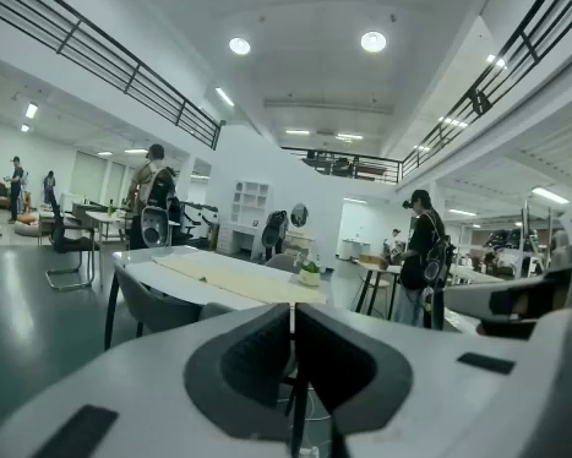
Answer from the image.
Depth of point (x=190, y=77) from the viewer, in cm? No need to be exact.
387 cm
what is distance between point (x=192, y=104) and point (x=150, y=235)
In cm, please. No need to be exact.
432 cm
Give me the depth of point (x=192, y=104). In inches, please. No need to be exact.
162 in
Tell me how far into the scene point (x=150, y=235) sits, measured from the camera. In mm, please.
1777 mm
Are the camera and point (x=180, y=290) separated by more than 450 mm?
Yep
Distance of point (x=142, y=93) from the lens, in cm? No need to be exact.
270 cm
